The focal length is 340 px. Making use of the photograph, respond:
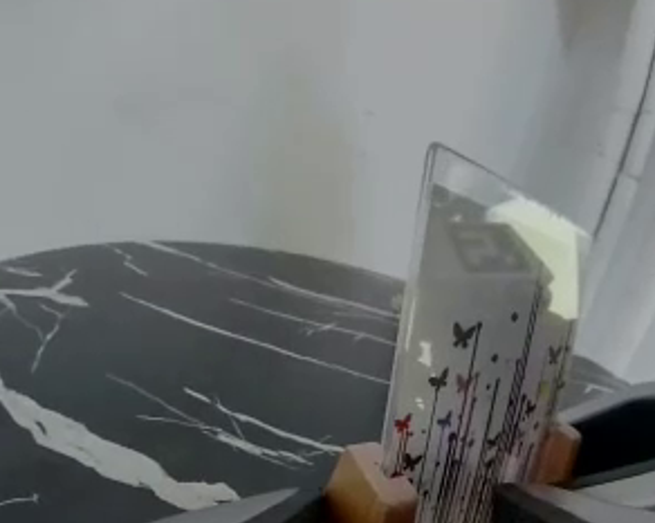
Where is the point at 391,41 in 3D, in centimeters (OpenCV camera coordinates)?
(10.3, -41.5, 59.1)

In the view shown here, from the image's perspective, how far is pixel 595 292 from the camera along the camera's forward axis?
1.959ft

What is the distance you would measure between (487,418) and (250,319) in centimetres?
23.7

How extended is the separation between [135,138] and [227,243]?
0.204 meters

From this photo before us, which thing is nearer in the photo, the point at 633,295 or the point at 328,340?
the point at 328,340

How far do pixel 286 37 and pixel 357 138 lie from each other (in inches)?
8.30

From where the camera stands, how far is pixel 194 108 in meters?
0.473

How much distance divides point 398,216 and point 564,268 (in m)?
0.628

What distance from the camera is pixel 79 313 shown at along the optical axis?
0.237 meters

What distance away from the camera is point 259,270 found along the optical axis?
1.493 ft

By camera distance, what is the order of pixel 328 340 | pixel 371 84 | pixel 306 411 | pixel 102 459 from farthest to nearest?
1. pixel 371 84
2. pixel 328 340
3. pixel 306 411
4. pixel 102 459

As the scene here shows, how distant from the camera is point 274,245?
23.59 inches

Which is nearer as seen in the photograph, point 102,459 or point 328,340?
point 102,459

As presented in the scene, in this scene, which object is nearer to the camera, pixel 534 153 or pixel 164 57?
pixel 164 57

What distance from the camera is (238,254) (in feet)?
1.675

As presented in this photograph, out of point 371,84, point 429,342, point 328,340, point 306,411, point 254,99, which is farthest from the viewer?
point 371,84

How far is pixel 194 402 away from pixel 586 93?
1099 millimetres

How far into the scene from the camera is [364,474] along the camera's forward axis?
85 millimetres

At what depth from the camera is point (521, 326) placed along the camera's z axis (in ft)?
0.319

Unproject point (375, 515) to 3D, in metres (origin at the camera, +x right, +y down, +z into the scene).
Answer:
(0.011, 0.070, 0.077)

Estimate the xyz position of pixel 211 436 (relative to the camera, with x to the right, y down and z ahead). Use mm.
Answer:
(-59, 82, 150)

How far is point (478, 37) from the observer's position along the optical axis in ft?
2.265

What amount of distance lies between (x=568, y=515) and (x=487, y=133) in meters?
0.906
